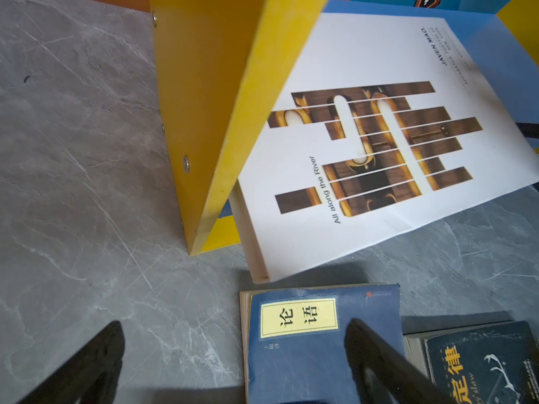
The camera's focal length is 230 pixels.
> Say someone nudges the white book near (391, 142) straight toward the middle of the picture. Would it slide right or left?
left
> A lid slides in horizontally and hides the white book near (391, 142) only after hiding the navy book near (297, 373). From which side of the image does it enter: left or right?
left
